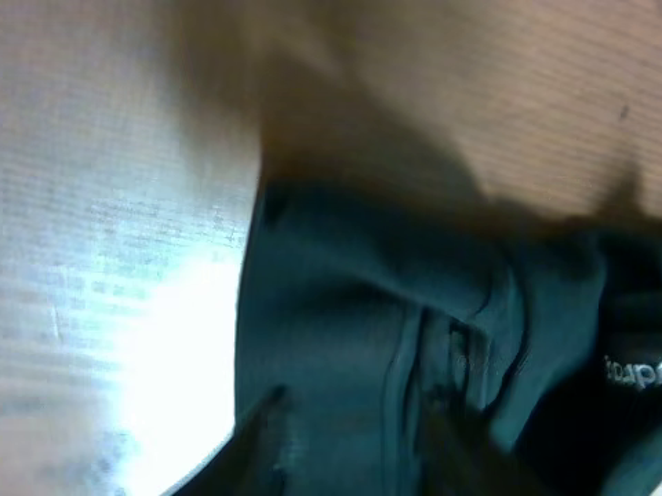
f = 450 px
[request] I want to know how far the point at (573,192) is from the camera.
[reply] 0.179 meters
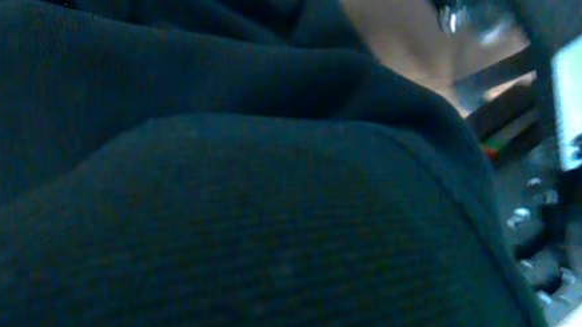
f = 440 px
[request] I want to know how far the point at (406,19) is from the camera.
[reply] 0.219 meters
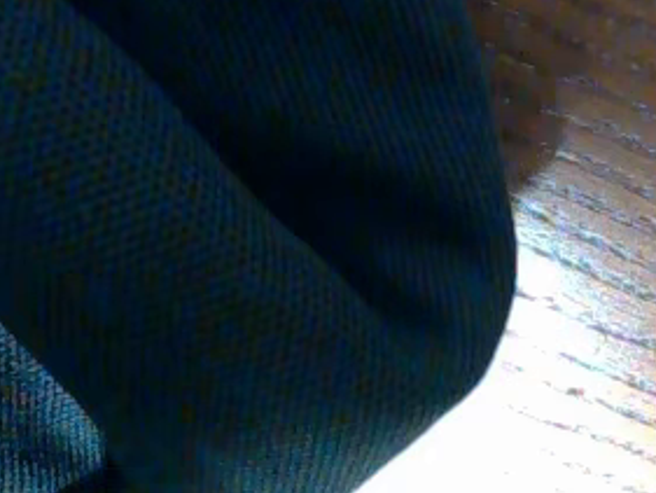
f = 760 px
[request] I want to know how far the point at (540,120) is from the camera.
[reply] 0.078 meters
